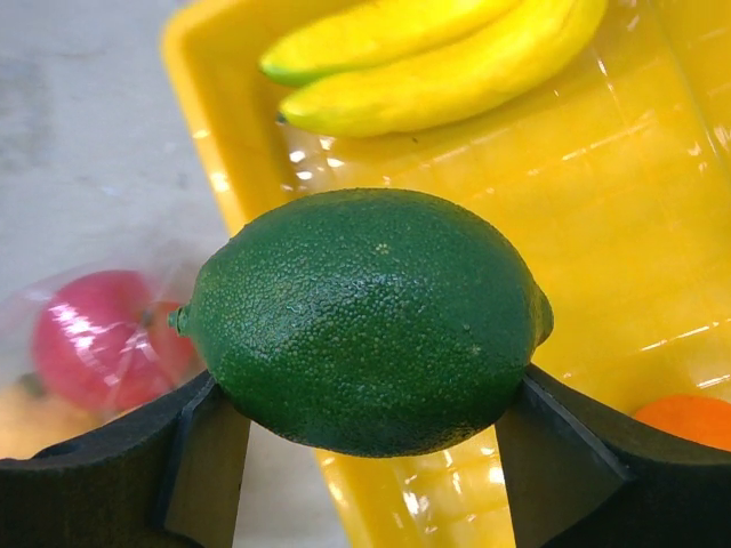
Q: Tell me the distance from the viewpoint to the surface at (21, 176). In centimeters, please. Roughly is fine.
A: 34
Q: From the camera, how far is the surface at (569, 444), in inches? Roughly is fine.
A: 3
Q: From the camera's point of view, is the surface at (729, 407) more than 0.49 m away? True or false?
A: False
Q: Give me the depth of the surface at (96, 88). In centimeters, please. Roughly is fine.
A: 32
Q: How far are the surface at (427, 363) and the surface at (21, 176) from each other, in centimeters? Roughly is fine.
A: 35
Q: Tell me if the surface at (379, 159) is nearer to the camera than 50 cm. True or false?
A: True
